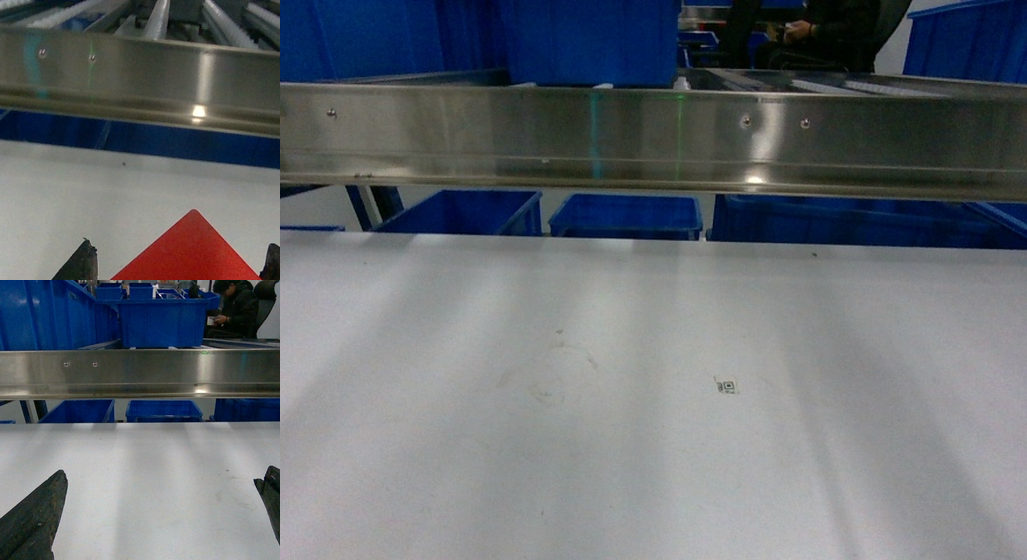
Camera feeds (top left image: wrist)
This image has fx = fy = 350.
Which one is more distant from the lens: the surface at column 192, row 7 or the surface at column 110, row 223? Tell me briefly.
The surface at column 192, row 7.
Which one is more distant from the lens: the surface at column 22, row 5 or the surface at column 239, row 207? Tell me briefly.
The surface at column 22, row 5.
Which one is more distant from the lens: the surface at column 50, row 0 or the surface at column 137, row 188? Tell me briefly.
The surface at column 50, row 0.
Give an estimate of the distance between the surface at column 110, row 223 and the surface at column 239, row 207. Measure in cm. Tell me briefly.
16.4 cm
Find the distance between the surface at column 137, row 188 and the surface at column 22, row 5. Measure in cm. Answer in a sentence.
It comes to 53.8 cm.
